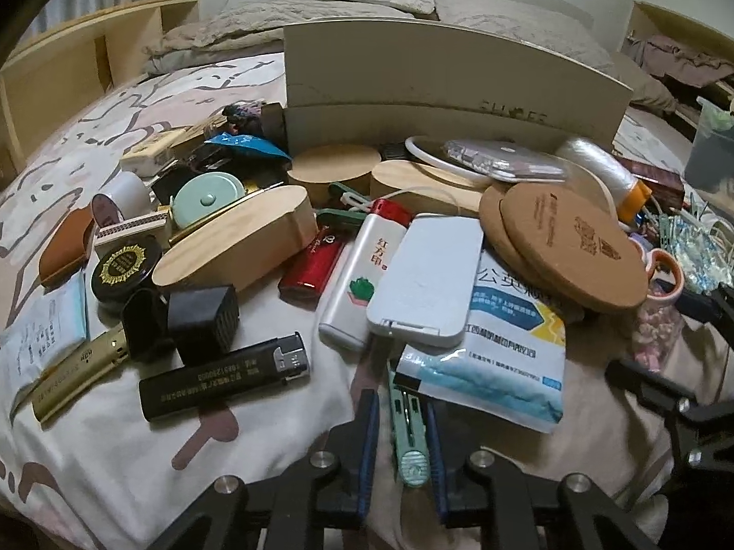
Q: How wide is the white case at (423, 276), so I know how far to open the claw? Give it in centimetres.
A: The width of the white case at (423, 276) is 3.8 centimeters.
Q: In the actual world, the white case at (423, 276) is how far from the mint-green utility knife at (410, 442)? Give it in centimetres.
A: The real-world distance between the white case at (423, 276) and the mint-green utility knife at (410, 442) is approximately 6.9 centimeters.
Q: Could you figure out which of the mask packet at (495, 373) and the white case at (423, 276) is farther away?
A: Given the mask packet at (495, 373) and the white case at (423, 276), the farther one from the lens is the white case.
Q: Given the mint-green utility knife at (410, 442) and the beige shoe box at (454, 101), return the one farther from the camera.
A: Out of the mint-green utility knife at (410, 442) and the beige shoe box at (454, 101), the one further from the camera is the beige shoe box.
Q: From this vantage point, how far off is the black lighter at (223, 373)? Give it in centimetres.
A: From the viewpoint of this photo, the black lighter at (223, 373) is 11.2 centimeters away.
